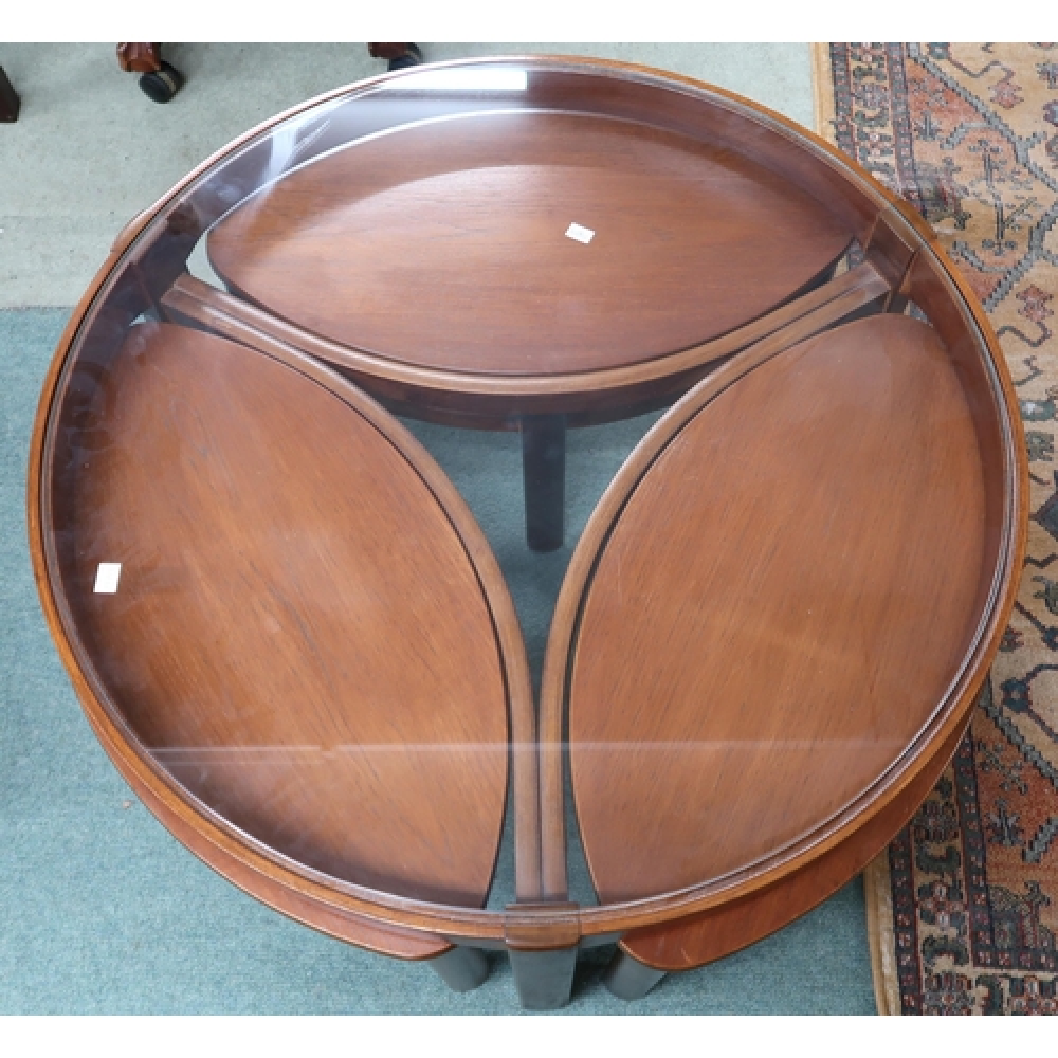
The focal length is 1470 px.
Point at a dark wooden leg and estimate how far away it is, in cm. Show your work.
Pixel: (544, 481)
Edge pixels: (542, 415), (544, 549)
Size in the image = sqrt((544 - 542)^2 + (549 - 415)^2) = 134 px
Real size: about 12.6 cm
Depth = focal length * real size / size in the image = 1470 * 12.6 / 134 = 138.2 cm
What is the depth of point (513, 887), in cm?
117.8
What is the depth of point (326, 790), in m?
1.206
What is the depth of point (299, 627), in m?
1.262
